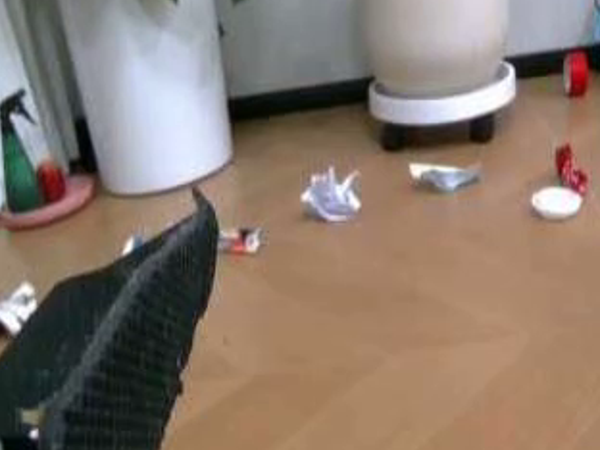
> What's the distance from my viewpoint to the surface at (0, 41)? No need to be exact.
1.6 metres
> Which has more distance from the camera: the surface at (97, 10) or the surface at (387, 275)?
the surface at (97, 10)
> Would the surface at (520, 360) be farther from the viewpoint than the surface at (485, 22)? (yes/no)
no
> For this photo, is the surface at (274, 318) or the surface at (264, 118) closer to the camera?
the surface at (274, 318)
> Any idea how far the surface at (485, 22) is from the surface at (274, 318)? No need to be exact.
0.8 metres
